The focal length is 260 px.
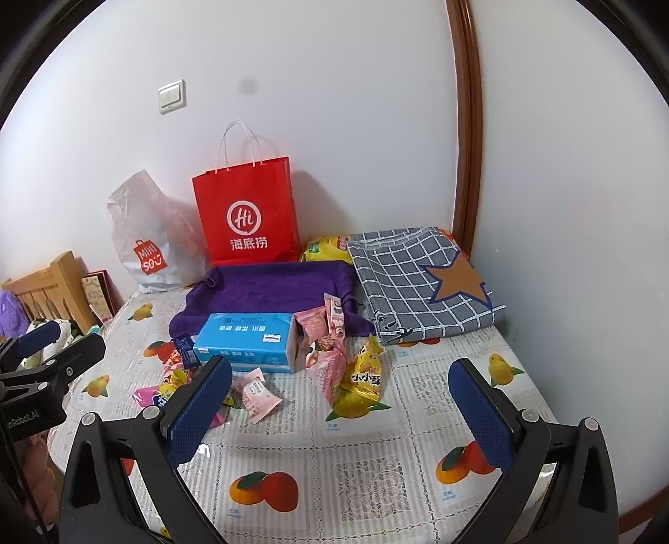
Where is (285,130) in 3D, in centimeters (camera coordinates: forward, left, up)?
(55.6, 13.5, 38.7)

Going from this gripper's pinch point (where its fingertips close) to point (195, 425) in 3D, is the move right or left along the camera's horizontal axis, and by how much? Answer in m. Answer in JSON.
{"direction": "left", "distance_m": 0.052}

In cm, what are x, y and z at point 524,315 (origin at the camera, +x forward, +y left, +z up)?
(47.4, -42.0, -7.1)

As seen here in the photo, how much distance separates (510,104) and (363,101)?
14.25 inches

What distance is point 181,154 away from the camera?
546 millimetres

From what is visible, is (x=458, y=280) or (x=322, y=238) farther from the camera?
(x=322, y=238)

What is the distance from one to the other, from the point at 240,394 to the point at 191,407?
11.62 inches

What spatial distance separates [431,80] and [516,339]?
69.5 cm

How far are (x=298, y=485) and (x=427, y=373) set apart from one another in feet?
0.81

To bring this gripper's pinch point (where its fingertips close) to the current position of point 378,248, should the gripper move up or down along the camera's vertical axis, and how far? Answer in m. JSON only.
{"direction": "up", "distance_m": 0.123}

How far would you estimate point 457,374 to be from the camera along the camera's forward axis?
0.10 meters

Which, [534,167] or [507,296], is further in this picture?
[507,296]

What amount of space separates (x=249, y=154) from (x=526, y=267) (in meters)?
0.72

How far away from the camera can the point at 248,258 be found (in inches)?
23.83

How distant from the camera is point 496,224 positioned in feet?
1.83

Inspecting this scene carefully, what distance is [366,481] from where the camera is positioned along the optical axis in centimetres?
23.0

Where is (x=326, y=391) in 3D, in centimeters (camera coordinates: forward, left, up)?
(32.3, 1.7, -14.2)

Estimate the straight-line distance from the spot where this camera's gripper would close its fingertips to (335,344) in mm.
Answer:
255

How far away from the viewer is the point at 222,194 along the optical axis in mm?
515

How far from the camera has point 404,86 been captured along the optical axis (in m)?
0.51

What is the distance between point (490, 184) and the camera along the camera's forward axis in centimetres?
55.2

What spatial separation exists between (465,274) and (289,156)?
50.9cm

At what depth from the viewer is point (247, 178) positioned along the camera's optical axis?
499mm

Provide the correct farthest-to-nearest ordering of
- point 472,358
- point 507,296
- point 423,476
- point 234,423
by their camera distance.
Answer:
1. point 507,296
2. point 472,358
3. point 234,423
4. point 423,476

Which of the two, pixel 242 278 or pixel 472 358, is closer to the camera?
pixel 472 358

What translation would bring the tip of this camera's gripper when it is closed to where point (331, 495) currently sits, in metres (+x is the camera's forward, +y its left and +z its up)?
(0.088, 0.010, -0.199)

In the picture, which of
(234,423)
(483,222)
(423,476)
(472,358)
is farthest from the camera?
(483,222)
